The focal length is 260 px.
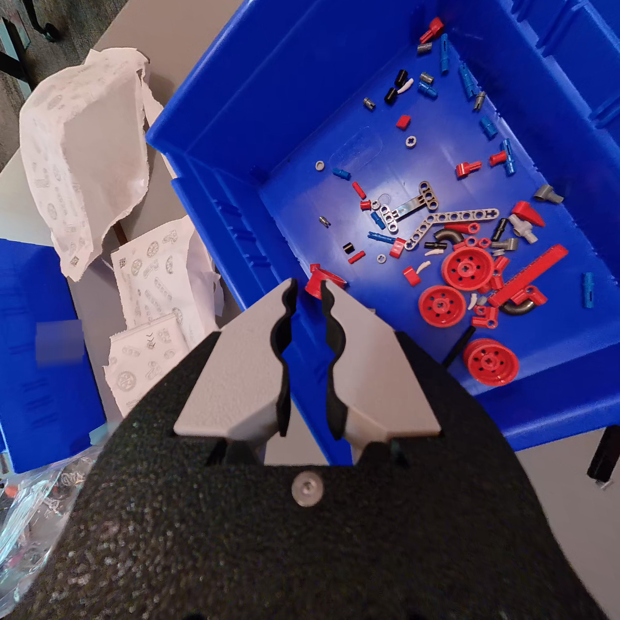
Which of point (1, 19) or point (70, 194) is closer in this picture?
point (70, 194)

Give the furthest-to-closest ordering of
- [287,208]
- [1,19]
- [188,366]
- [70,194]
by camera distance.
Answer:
[1,19] > [70,194] > [287,208] > [188,366]

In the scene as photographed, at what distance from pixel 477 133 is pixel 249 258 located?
0.617 ft

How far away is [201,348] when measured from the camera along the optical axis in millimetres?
89

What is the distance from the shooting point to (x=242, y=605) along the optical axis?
0.037m

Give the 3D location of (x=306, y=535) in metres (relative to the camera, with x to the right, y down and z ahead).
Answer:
(-0.001, 0.038, 0.044)

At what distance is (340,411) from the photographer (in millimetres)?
71

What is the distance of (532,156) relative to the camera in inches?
6.94

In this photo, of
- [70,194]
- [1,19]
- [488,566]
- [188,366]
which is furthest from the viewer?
[1,19]

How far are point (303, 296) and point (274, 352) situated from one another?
0.135m

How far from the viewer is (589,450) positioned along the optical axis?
190 mm

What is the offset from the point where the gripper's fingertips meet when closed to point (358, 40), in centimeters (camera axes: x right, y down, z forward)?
(3.3, -16.7, 2.2)

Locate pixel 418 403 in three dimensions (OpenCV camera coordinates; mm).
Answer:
(30, 26, 71)

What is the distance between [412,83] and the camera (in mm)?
197

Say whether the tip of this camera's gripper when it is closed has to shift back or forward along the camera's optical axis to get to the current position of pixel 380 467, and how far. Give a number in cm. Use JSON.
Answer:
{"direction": "back", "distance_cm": 9.7}

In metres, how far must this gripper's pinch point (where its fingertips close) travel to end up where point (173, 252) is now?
0.164

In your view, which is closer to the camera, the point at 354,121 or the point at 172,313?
the point at 354,121

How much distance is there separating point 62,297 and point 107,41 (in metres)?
0.317

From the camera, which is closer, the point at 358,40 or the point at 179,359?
the point at 358,40

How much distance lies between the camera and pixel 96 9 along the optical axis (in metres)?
1.197

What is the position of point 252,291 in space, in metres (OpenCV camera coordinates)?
(-0.038, -0.012, 0.170)

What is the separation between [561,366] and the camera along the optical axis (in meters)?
0.184

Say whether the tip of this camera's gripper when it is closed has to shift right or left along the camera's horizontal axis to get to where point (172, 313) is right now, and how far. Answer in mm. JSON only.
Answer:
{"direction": "left", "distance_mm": 134}

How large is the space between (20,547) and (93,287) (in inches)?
14.65

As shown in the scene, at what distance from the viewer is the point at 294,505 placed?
0.048 m

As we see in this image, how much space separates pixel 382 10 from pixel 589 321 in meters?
0.246

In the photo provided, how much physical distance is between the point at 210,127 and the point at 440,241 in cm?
18.8
